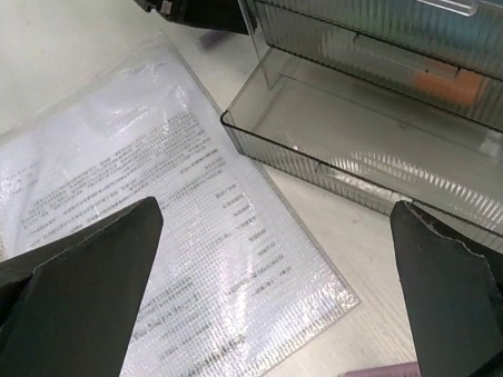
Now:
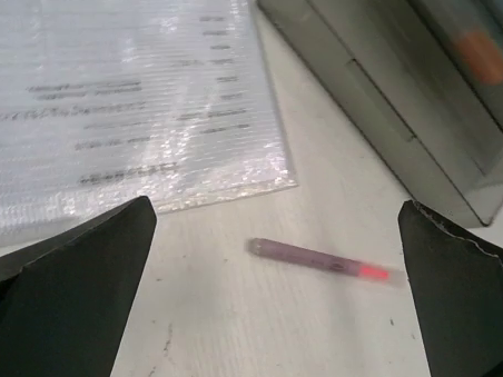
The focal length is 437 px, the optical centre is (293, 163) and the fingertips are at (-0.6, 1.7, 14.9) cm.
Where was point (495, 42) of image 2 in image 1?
[438, 69]
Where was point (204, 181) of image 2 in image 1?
[271, 340]
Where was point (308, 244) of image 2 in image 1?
[397, 357]
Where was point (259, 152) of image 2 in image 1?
[310, 288]
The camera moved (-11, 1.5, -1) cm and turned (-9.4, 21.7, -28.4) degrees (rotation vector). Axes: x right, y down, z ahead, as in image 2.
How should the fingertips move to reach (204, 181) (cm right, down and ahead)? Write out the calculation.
Match in image 1: (271, 340)
Lens distortion: small
With the camera's turn undone = (271, 340) rotated by (9.4, -21.7, 28.4) degrees = (31, 204)
Shift in x = 31 - 204 = -173 px
Pixels from centre = 31 - 293 = -262 px
Depth = (focal length * move right - pixels from centre * move ahead) / shift = (437 * (-11) - (-262) * (-1)) / (-173) = (-4807 - 262) / (-173) = -5069 / (-173) = 29.3 cm
Right of the camera = (x - centre x) * depth / focal length = (204 - 293) * 29.3 / 437 = -6.0 cm
Down from the camera = (y - centre y) * depth / focal length = (181 - 163) * 29.3 / 437 = 1.2 cm
From the fingertips = (right, down, depth) - fingertips = (-6.0, 1.2, 29.3) - (-0.6, 1.7, 14.9) = (-5.4, -0.5, 14.4) cm
Between the fingers? no
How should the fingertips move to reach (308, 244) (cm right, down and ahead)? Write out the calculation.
Match in image 1: (397, 357)
Lens distortion: small
With the camera's turn undone = (397, 357) rotated by (9.4, -21.7, 28.4) degrees = (150, 266)
Shift in x = 150 - 308 = -158 px
Pixels from centre = 150 - 293 = -143 px
Depth = (focal length * move right - pixels from centre * move ahead) / shift = (437 * (-11) - (-143) * (-1)) / (-158) = (-4807 - 143) / (-158) = -4950 / (-158) = 31.3 cm
Right of the camera = (x - centre x) * depth / focal length = (308 - 293) * 31.3 / 437 = 1.1 cm
Down from the camera = (y - centre y) * depth / focal length = (244 - 163) * 31.3 / 437 = 5.8 cm
From the fingertips = (right, down, depth) - fingertips = (1.1, 5.8, 31.3) - (-0.6, 1.7, 14.9) = (1.7, 4.1, 16.4) cm
Between the fingers? no
